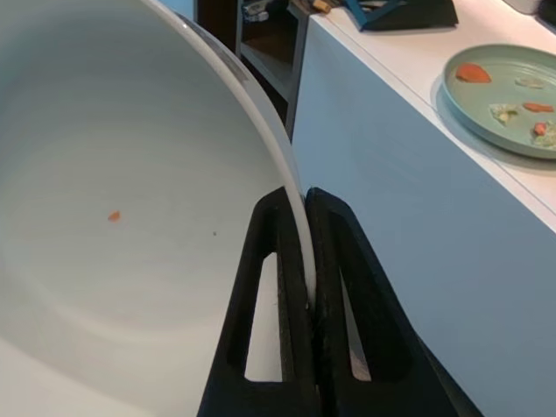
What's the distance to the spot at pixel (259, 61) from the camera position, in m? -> 0.951
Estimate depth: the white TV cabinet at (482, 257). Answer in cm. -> 63.6
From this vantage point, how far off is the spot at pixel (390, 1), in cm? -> 74.4
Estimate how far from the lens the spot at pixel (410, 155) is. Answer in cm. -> 68.9
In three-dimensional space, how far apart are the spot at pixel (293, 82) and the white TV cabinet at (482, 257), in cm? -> 39.1
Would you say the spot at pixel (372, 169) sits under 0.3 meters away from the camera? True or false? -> false
